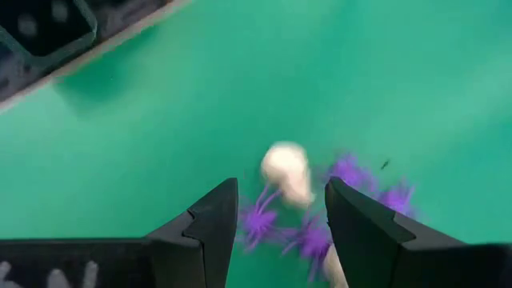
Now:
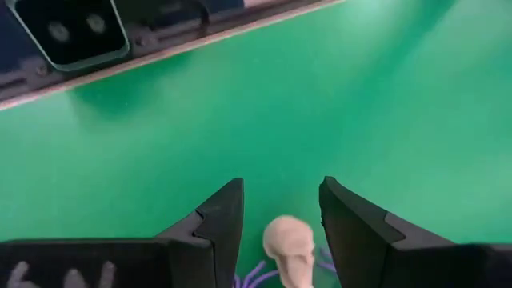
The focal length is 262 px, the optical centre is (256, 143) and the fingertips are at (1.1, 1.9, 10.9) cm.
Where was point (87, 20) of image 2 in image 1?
[50, 9]
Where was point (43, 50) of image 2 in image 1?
[18, 47]
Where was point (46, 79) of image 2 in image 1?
[27, 77]
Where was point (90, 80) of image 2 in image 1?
[69, 70]
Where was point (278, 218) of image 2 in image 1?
[273, 145]
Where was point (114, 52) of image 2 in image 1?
[84, 37]
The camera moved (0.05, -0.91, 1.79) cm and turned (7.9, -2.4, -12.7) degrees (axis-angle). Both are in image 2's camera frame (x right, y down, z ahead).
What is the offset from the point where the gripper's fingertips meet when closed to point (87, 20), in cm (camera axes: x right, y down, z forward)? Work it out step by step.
Same point in image 1: (50, 9)
Lens distortion: small
Without the rotation = (50, 9) rotated by (-7.9, 2.4, 12.7) degrees = (107, 19)
Parallax in x = 107 − 87 = 20 px
Pixels from centre = 107 − 256 = -149 px
Depth = (focal length × move right − pixels from centre × move ahead) / parallax = (262 × 0.05 − (-149) × 1.79) / 20 = (13.1 − (-266.71)) / 20 = 279.81 / 20 = 14.0 cm
Right of the camera = (x − centre x) × depth / focal length = (87 − 256) × 14.0 / 262 = -9.0 cm
Down from the camera = (y − centre y) × depth / focal length = (20 − 143) × 14.0 / 262 = -6.6 cm
From the fingertips = (right, down, depth) − fingertips = (-9.0, -6.6, 14.0) − (1.1, 1.9, 10.9) = (-10.1, -8.5, 3.1) cm
Is that point where the fingertips would close? no
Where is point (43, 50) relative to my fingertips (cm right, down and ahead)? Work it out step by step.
Same point in image 1: (18, 47)
Lens distortion: small
Without the rotation = (18, 47) rotated by (-7.9, 2.4, 12.7) degrees = (69, 45)
Parallax in x = 69 − 43 = 26 px
Pixels from centre = 69 − 256 = -187 px
Depth = (focal length × move right − pixels from centre × move ahead) / parallax = (262 × 0.05 − (-187) × 1.79) / 26 = (13.1 − (-334.73)) / 26 = 347.83 / 26 = 13.4 cm
Right of the camera ≈ -11.0 cm
Down from the camera ≈ -4.9 cm
From the fingertips = (right, down, depth) − fingertips = (-11.0, -4.9, 13.4) − (1.1, 1.9, 10.9) = (-12.1, -6.8, 2.5) cm
Is that point where the fingertips would close? no
